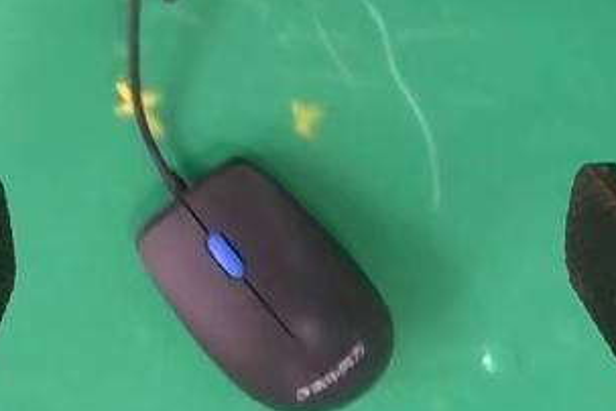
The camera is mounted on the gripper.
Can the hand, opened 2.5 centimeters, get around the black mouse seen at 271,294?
No
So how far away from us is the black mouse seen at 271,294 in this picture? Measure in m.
0.295
